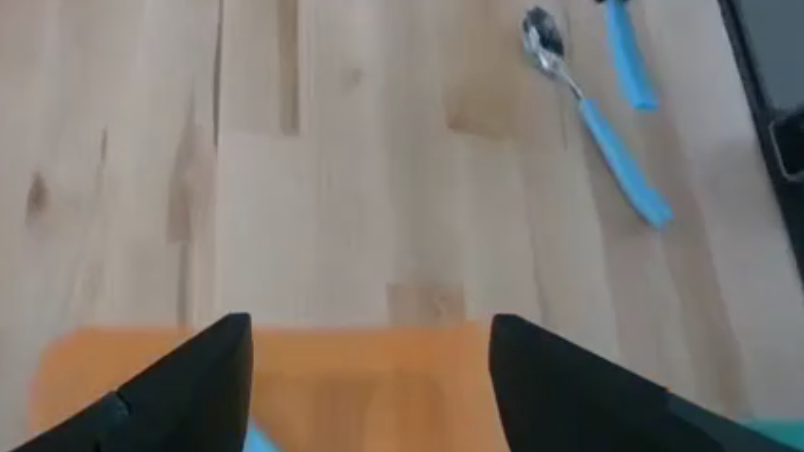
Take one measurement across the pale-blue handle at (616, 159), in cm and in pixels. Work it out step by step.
Real size ≈ 8.6 cm
Edge pixels: (580, 108), (663, 224)
Size in pixels = √((663 - 580)² + (224 - 108)²) = 143 px
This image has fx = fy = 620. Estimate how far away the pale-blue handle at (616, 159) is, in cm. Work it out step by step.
Depth = focal length × real size / size in pixels = 620 × 8.6 / 143 = 37.3 cm
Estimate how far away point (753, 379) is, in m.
0.35
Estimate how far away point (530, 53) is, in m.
0.39
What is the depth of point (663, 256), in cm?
36.1
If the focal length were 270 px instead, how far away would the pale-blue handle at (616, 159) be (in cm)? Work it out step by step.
Depth = focal length × real size / size in pixels = 270 × 8.6 / 143 = 16.2 cm
